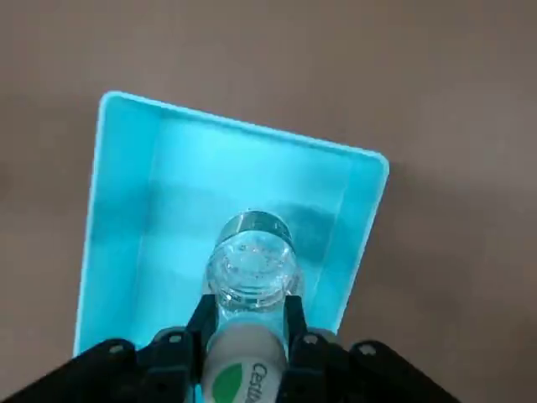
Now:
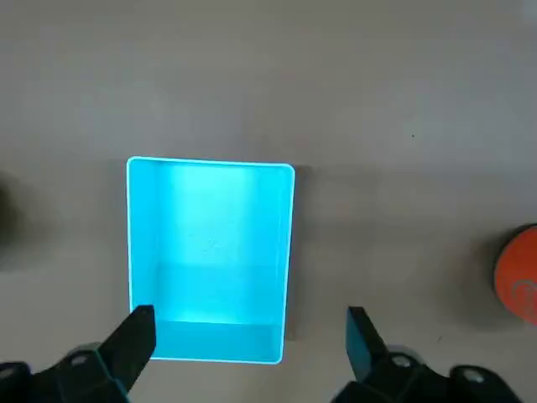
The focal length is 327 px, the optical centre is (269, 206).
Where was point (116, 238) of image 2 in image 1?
[85, 213]
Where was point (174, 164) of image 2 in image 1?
[189, 121]
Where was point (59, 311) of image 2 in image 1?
out of view
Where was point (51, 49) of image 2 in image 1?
out of view
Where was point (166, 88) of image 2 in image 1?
out of view
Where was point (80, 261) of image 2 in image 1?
[30, 237]
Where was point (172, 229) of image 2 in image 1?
[168, 218]
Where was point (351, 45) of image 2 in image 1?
out of view
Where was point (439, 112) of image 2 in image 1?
out of view
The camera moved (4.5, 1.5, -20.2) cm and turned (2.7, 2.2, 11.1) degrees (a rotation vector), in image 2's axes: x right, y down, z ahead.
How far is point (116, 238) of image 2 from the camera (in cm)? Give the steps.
In image 1: (85, 213)
Lens distortion: small
Corrected for the turn = (85, 213) rotated by (-2.7, -2.2, -11.1) degrees = (74, 266)
Shift in x = 74 - 116 = -42 px
Pixels from centre = 74 - 269 = -195 px
Depth = (focal length * move right - pixels from centre * move ahead) / shift = (327 * 4.5 - (-195) * (-20.2)) / (-42) = (1471.5 - 3939) / (-42) = -2467.5 / (-42) = 58.8 cm
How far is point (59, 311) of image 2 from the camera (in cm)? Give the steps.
In image 1: out of view, so can't triangulate
Depth: about 60.7 cm
